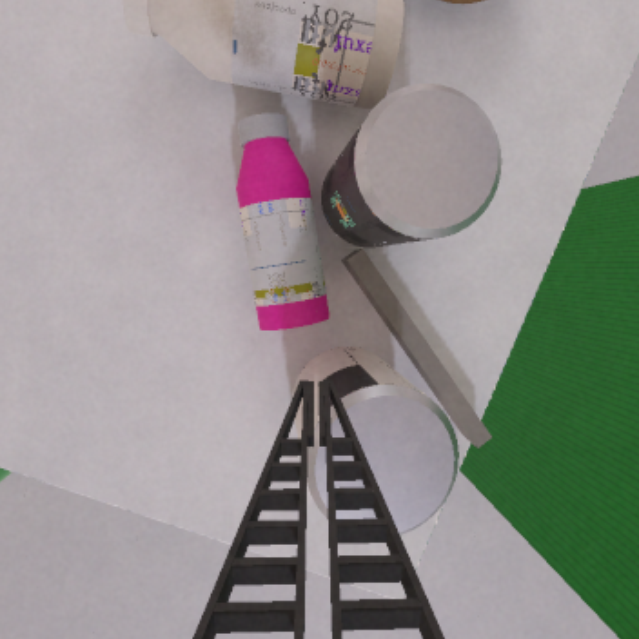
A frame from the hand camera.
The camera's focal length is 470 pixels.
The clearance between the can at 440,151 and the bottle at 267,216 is 8mm.
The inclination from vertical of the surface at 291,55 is 48°.
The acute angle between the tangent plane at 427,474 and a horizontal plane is 0°.
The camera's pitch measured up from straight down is 10°.
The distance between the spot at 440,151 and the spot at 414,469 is 143mm.
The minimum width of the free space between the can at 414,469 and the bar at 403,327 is 16mm.
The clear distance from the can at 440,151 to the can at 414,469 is 68mm.
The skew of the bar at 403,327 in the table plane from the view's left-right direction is 55°.
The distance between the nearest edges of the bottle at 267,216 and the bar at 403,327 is 16mm.
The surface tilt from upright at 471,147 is 90°.
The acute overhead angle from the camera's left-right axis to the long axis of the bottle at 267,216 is 81°.
